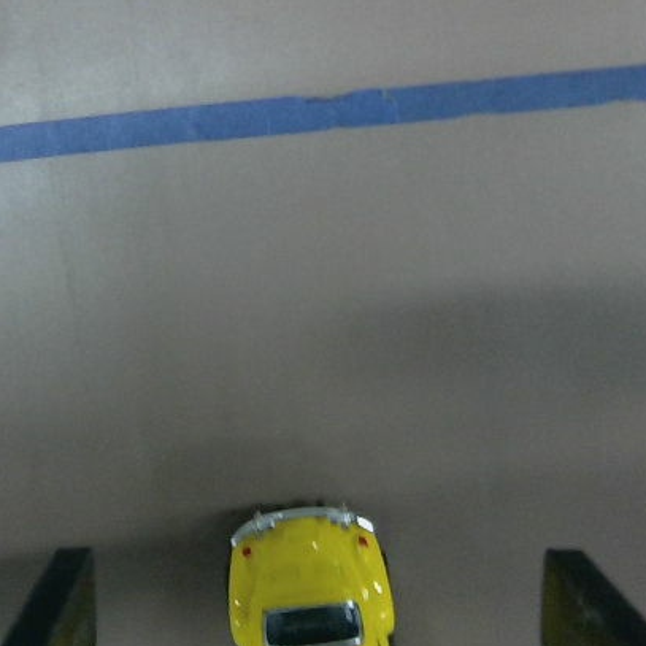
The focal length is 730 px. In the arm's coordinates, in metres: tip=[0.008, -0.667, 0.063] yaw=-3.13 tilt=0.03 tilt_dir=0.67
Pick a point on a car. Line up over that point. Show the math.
Car: at (311, 610)
Where the gripper would land: (301, 463)
Gap right in the picture ~ 0.002 m
Gap up in the picture ~ -0.028 m
Picture right, in the arm's axes = (cos(yaw), sin(yaw)) = (cos(-3.13), sin(-3.13)) = (-1.000, -0.012)
Picture up, in the arm's axes = (-sin(yaw), cos(yaw)) = (0.012, -1.000)
Move = gap right * picture right + gap up * picture up = 0.002 * (-1.000, -0.012) + (-0.028) * (0.012, -1.000) = (-0.002, 0.028) m
New position = tip + move = (0.008, -0.667) + (-0.002, 0.028) = (0.006, -0.639) m
Distance to move = sqrt((-0.002)**2 + 0.028**2) = 0.028 m
Already lined up (within 0.02 m)? 0.028 >= 0.02, so no
